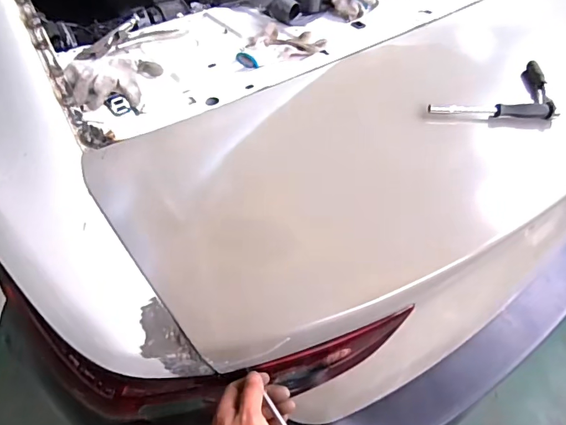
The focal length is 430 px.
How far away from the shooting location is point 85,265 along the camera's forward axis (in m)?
0.56

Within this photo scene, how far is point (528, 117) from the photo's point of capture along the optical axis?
66.8 centimetres

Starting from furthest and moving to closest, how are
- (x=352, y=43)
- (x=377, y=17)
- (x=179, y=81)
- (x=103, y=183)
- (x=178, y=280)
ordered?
(x=377, y=17) → (x=352, y=43) → (x=179, y=81) → (x=103, y=183) → (x=178, y=280)

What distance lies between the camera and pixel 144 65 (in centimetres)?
75.3

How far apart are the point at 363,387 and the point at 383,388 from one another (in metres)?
0.03

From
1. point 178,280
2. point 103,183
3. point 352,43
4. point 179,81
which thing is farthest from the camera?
point 352,43

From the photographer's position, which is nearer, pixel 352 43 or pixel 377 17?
pixel 352 43

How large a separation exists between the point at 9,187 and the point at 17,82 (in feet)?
0.57

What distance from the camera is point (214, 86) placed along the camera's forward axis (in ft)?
2.43

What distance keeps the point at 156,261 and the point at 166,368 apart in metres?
0.12

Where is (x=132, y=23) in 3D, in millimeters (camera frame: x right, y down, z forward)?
(-328, -411, 911)

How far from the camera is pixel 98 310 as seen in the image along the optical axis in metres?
0.53

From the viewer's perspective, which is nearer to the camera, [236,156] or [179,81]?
[236,156]

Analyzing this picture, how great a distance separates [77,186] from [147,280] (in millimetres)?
187

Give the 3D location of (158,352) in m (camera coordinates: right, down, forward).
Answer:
(-0.142, 0.158, 0.499)

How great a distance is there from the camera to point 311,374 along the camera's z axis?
586 millimetres

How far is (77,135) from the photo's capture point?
63.9 centimetres

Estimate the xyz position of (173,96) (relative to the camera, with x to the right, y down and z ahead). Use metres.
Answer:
(-0.186, -0.197, 0.718)

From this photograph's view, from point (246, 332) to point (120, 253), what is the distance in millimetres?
193

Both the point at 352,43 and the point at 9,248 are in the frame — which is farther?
the point at 352,43

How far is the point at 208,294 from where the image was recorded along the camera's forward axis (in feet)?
1.68

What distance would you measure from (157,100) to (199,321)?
387 mm

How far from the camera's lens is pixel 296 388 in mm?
587
